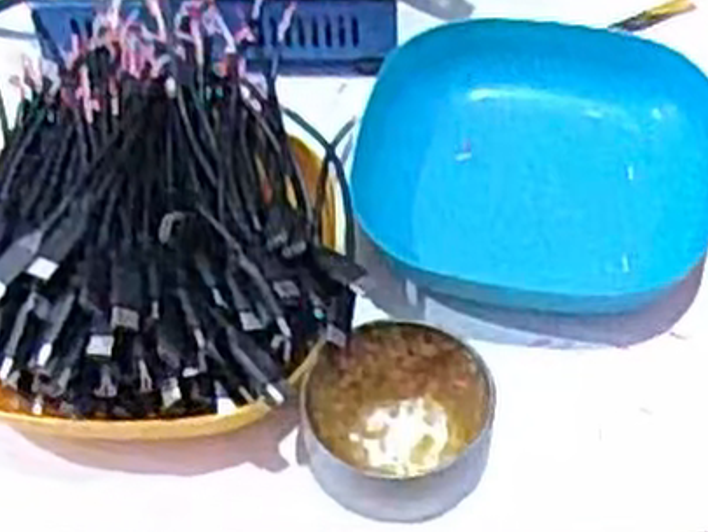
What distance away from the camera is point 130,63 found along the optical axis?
1.646ft

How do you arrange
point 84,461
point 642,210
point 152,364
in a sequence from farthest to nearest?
point 642,210 > point 84,461 > point 152,364

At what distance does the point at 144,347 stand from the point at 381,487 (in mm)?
93

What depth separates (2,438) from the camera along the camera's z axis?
1.519 ft

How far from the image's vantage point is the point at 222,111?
49.7 cm

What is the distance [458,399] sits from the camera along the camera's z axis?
0.46 m

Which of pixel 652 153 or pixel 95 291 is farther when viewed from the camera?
pixel 652 153

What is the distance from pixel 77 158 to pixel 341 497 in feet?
0.49

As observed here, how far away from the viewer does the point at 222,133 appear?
0.49 meters

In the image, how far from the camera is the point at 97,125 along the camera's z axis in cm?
48.2

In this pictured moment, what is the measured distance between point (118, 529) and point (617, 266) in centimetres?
20.4

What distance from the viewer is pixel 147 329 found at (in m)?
0.42

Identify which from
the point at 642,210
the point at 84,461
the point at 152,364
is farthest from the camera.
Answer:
the point at 642,210

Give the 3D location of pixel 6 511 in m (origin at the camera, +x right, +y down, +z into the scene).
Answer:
(-0.115, 0.081, 0.448)

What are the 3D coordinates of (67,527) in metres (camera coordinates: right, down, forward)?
(-0.094, 0.086, 0.443)

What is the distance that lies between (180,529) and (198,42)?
0.605 feet

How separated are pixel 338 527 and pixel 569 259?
139 mm

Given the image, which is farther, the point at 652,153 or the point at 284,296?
the point at 652,153

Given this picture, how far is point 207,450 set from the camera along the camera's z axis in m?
0.45

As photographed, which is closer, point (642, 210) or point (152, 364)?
point (152, 364)

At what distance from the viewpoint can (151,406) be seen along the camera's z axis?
43.7cm

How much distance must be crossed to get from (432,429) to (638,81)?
0.17 m

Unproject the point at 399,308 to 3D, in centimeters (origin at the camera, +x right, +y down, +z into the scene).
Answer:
(1.7, 1.6, 49.6)
